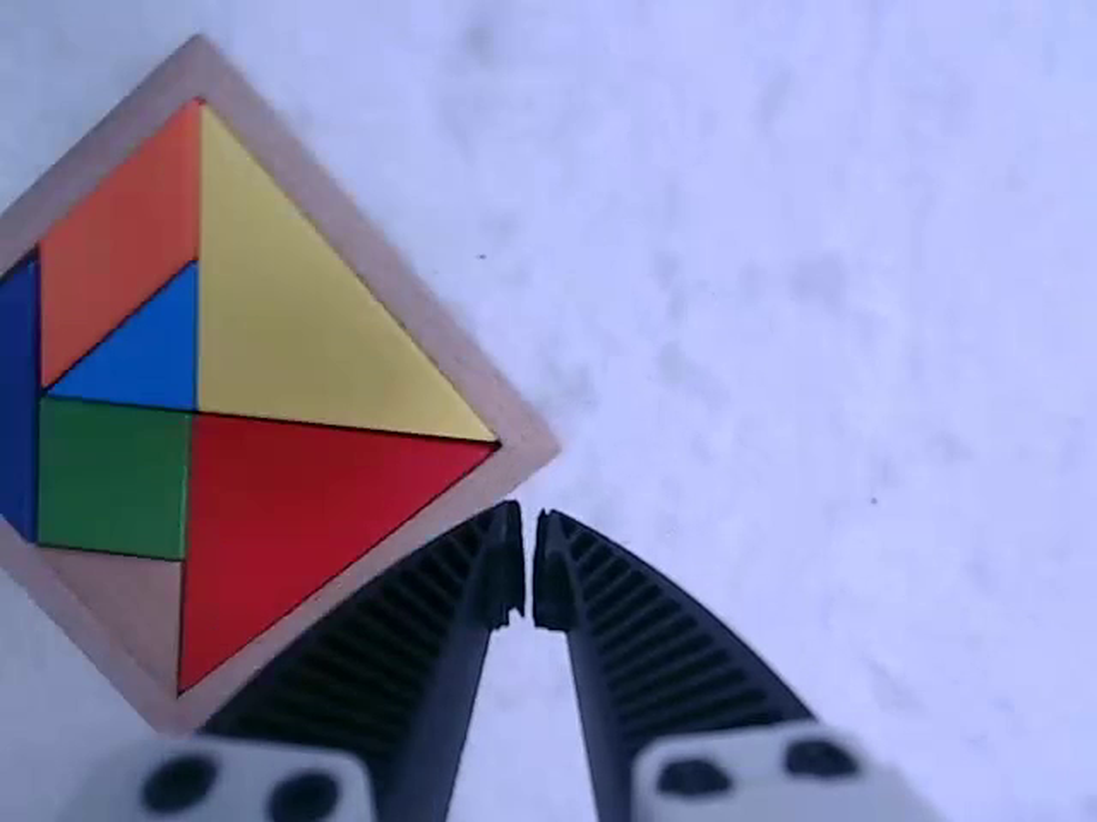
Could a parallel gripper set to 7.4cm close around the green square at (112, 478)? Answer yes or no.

yes

